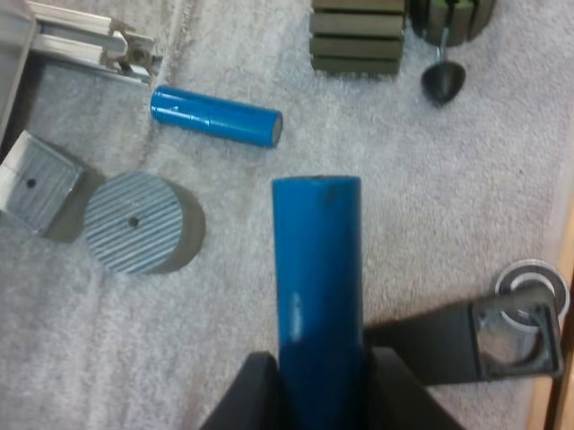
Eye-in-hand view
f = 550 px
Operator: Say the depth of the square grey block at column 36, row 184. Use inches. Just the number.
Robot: 10.4
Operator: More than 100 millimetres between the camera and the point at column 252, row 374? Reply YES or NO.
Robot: NO
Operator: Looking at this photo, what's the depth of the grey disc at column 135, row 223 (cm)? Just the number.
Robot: 25.4
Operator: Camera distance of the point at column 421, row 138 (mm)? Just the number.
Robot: 262
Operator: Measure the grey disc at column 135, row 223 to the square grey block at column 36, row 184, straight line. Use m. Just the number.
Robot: 0.055
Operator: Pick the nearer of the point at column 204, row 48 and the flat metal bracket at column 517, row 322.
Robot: flat metal bracket at column 517, row 322
